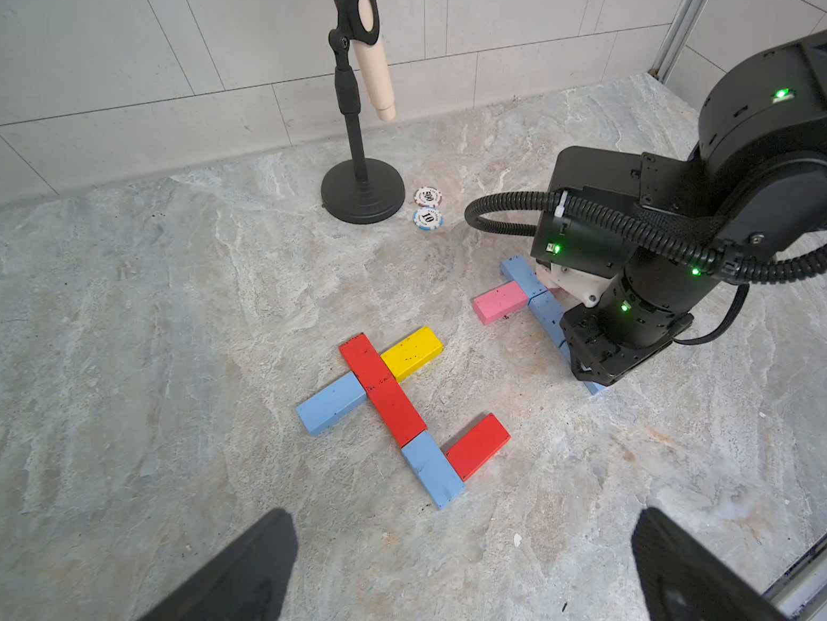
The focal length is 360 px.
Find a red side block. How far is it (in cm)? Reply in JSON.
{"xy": [482, 442], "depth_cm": 33.5}
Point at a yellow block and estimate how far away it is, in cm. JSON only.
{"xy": [418, 349], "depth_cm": 37.8}
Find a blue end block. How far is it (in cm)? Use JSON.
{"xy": [439, 478], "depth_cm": 31.7}
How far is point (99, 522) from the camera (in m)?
0.290
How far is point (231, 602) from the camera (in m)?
0.070
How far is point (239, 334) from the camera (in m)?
0.385
